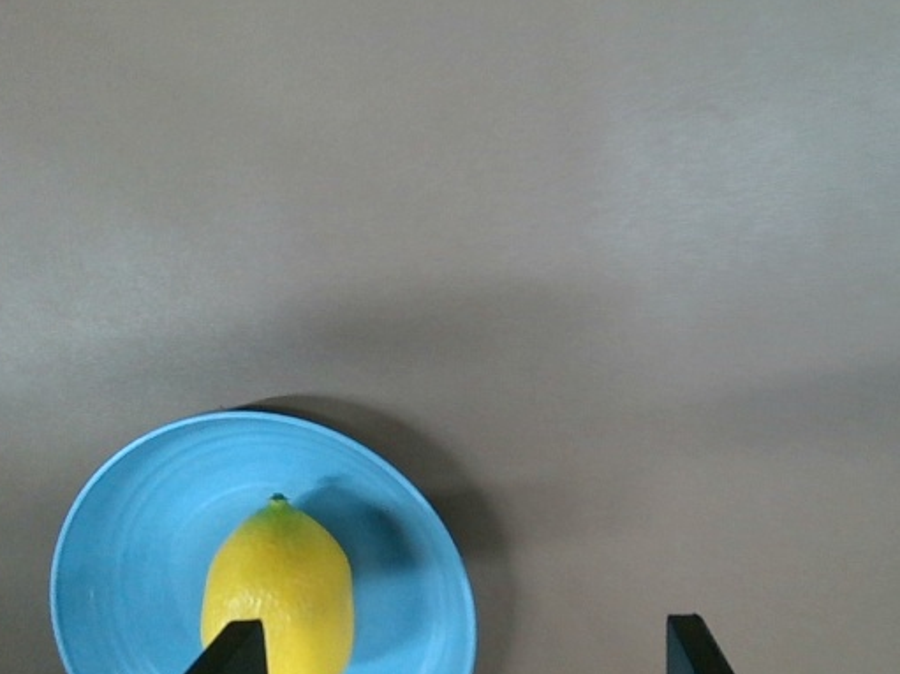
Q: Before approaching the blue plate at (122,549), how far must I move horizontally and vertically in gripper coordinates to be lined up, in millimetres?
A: 171 millimetres to the left, 38 millimetres down.
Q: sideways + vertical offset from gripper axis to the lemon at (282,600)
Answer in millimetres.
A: 79 millimetres to the left, 39 millimetres down.
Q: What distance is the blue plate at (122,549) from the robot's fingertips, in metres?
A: 0.231 metres.
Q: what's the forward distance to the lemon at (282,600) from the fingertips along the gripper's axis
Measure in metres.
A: 0.099 metres.
